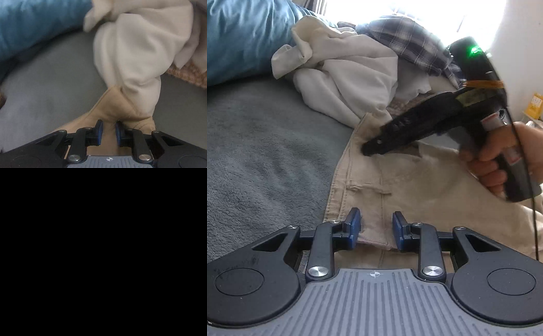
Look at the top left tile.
**Question:** In this image, is the white garment at [139, 48] over 0.3 meters away from the camera?
a. Yes
b. No
**Answer:** b.

**Question:** Which of the surface at [47, 11] and the surface at [166, 22] is the camera farther from?
a. the surface at [47, 11]
b. the surface at [166, 22]
**Answer:** a.

**Question:** Any idea how far the surface at [47, 11] is from the white garment at [139, 48]?
a. 0.246 meters
b. 0.140 meters
c. 0.432 meters
**Answer:** a.

**Question:** So is the surface at [79, 2] further from the camera than 0.17 meters, would you say?
a. Yes
b. No
**Answer:** a.

**Question:** Okay, the surface at [126, 73] versus the beige cloth at [115, 107]: which one's closer to the camera?
a. the surface at [126, 73]
b. the beige cloth at [115, 107]
**Answer:** b.

**Question:** If I drew a straight line from the beige cloth at [115, 107] to the surface at [79, 2], how long would it be?
a. 0.279 meters
b. 0.579 meters
c. 0.134 meters
d. 0.064 meters
**Answer:** a.

**Question:** What's the depth to the surface at [101, 51]?
a. 0.197 meters
b. 0.024 meters
c. 0.098 meters
d. 0.049 meters
**Answer:** a.

**Question:** Looking at this photo, is the surface at [8, 119] or the surface at [13, 68] farther from where the picture was taken?
a. the surface at [8, 119]
b. the surface at [13, 68]
**Answer:** b.

